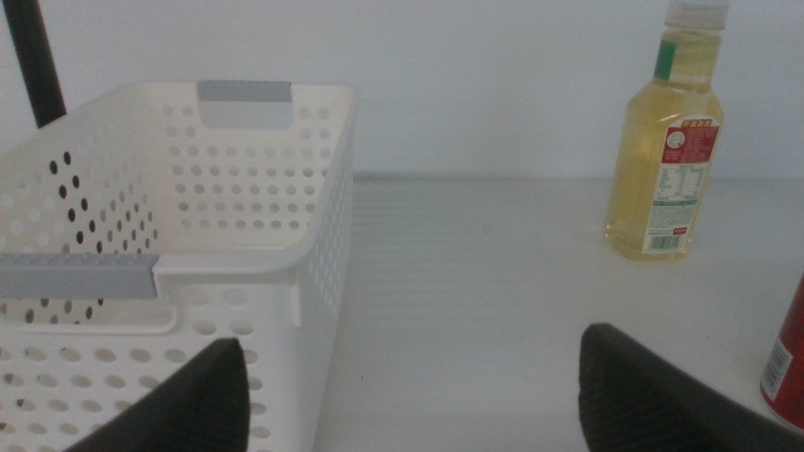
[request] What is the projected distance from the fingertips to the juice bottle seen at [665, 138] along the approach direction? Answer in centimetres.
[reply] Approximately 32.4 cm
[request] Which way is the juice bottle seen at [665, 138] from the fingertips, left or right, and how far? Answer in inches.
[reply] 7.6 in to the right
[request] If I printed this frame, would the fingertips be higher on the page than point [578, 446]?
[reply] Yes
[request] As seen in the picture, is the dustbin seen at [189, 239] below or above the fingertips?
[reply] Above
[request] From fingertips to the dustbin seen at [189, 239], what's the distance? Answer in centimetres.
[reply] Approximately 40.6 cm
